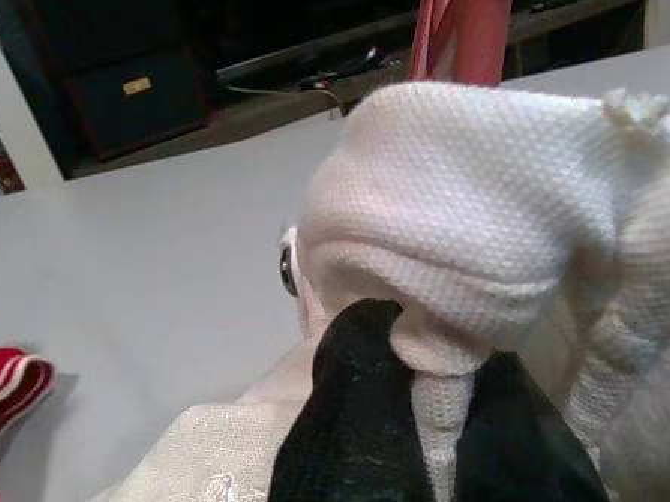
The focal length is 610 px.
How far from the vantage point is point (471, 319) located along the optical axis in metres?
0.06

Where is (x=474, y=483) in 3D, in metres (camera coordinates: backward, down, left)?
(-0.059, 0.023, -0.014)

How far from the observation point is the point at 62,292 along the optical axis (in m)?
0.42

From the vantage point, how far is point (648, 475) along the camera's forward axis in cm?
7.3

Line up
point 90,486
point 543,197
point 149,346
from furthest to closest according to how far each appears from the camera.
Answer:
point 149,346, point 90,486, point 543,197

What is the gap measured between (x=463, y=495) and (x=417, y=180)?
3.2cm

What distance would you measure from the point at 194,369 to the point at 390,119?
24.9cm

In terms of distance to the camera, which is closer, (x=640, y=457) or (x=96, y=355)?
(x=640, y=457)

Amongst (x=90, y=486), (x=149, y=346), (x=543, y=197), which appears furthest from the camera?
(x=149, y=346)

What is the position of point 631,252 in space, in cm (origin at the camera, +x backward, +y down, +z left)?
(-6.0, 0.0, -3.0)

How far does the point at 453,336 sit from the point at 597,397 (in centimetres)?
2.2

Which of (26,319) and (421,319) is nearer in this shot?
(421,319)

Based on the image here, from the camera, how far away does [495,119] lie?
0.06 metres

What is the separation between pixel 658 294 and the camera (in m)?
0.06

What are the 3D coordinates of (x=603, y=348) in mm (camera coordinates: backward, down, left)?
(-67, 11, -30)

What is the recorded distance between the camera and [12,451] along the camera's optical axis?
26.8 cm

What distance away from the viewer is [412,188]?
63 millimetres

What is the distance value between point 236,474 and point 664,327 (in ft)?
0.28

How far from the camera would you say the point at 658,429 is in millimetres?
70

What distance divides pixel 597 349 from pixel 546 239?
0.057ft

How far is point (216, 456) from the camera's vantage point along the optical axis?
12.2 cm
